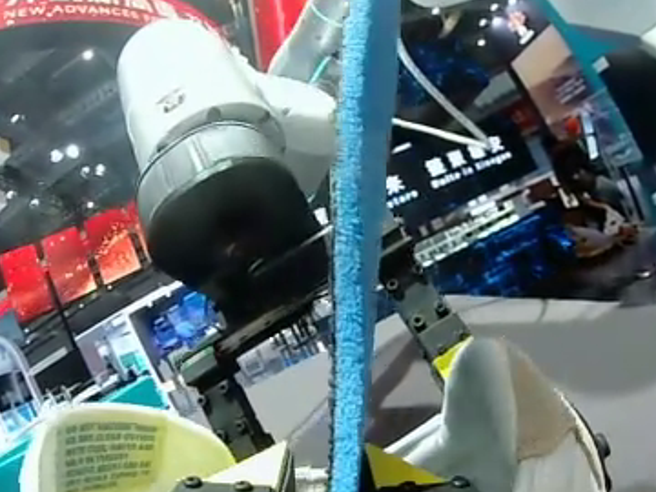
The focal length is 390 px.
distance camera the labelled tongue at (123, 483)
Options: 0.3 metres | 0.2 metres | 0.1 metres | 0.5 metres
0.1 metres
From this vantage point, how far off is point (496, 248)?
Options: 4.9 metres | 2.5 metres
2.5 metres
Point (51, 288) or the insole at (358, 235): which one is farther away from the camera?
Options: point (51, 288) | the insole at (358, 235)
point (51, 288)
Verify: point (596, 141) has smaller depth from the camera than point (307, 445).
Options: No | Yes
No
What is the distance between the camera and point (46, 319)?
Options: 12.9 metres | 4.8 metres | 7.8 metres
4.8 metres
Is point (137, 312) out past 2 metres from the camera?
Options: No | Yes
Yes
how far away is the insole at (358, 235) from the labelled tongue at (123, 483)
0.1 metres
